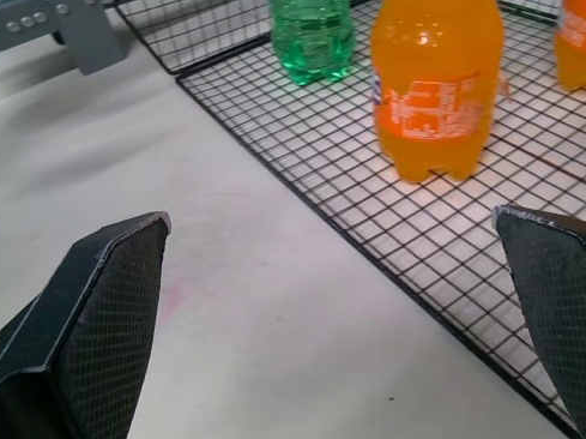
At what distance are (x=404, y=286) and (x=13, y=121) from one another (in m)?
0.327

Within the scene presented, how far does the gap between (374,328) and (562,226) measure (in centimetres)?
12.2

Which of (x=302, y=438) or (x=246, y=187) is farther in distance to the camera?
(x=246, y=187)

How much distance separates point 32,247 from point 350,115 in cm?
20.6

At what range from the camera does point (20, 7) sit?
352 millimetres

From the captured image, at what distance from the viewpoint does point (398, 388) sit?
0.174 metres

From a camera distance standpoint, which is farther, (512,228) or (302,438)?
(302,438)

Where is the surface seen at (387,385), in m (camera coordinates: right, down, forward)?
(0.035, 0.061, 0.175)

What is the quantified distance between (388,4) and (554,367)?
0.568 feet

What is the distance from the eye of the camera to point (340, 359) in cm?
18.6

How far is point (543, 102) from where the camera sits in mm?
286

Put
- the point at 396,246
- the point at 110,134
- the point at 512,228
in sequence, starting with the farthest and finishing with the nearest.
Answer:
1. the point at 110,134
2. the point at 396,246
3. the point at 512,228

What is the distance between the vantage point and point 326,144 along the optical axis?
0.291 meters

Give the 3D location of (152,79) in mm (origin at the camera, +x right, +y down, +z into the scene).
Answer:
(-115, -115, 382)

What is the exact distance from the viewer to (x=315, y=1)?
30.1cm

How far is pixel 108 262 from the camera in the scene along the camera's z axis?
0.236 feet

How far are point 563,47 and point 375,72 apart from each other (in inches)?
5.10

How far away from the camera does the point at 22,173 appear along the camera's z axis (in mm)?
310

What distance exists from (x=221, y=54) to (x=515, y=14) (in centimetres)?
24.1

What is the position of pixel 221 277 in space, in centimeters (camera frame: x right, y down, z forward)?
(-3.4, 2.7, 22.4)

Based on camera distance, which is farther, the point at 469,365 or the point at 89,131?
the point at 89,131

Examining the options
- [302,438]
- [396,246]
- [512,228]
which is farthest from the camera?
[396,246]

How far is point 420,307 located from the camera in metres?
0.198
